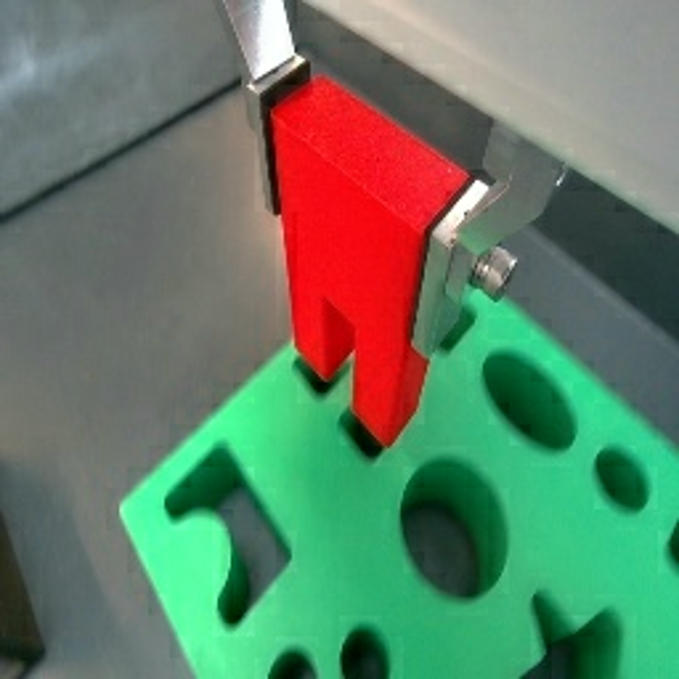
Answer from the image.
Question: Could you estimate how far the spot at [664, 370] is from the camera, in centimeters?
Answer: 30.2 cm

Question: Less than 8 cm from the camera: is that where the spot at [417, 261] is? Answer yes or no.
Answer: no

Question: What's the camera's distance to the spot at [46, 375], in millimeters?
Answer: 301 mm

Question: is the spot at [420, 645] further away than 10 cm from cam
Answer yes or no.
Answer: yes

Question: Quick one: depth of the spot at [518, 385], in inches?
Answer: 10.3 in

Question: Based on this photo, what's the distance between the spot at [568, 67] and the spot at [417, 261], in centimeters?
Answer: 5.7 cm

